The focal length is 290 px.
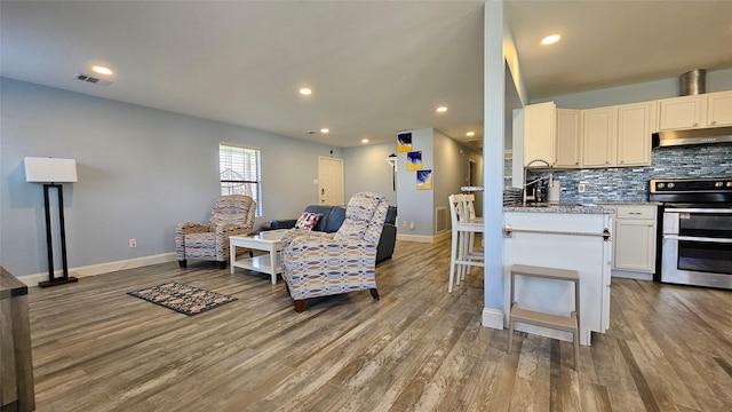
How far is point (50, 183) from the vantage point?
3521 millimetres

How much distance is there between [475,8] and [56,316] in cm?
425

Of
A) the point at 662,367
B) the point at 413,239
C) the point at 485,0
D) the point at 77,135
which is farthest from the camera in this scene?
the point at 413,239

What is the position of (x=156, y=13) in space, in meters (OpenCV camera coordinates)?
(-1.53, -1.41, 2.14)

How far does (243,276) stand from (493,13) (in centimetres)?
375

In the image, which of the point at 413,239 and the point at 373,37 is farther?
the point at 413,239

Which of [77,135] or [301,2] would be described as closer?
[301,2]

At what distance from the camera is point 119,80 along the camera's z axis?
11.1ft

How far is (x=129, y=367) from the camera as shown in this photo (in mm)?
1771

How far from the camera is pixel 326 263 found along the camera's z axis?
266 cm

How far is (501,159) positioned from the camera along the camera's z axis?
213cm

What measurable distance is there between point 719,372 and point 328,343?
89.3 inches

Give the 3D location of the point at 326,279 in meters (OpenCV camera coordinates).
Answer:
(-0.36, 0.67, 2.66)

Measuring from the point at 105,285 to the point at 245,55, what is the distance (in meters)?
3.07

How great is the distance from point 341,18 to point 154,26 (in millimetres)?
1481

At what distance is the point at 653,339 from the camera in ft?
6.62

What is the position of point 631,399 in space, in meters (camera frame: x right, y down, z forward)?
(1.30, 0.95, 1.43)

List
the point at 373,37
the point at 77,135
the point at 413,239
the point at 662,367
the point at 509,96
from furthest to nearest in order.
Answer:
the point at 413,239 > the point at 77,135 > the point at 509,96 > the point at 373,37 > the point at 662,367

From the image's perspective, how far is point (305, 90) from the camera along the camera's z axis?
3.74 metres

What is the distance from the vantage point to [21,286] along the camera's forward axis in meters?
1.23

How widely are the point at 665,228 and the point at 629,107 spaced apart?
58.2 inches

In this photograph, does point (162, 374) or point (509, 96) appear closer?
point (162, 374)

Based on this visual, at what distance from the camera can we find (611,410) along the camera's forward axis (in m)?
1.36
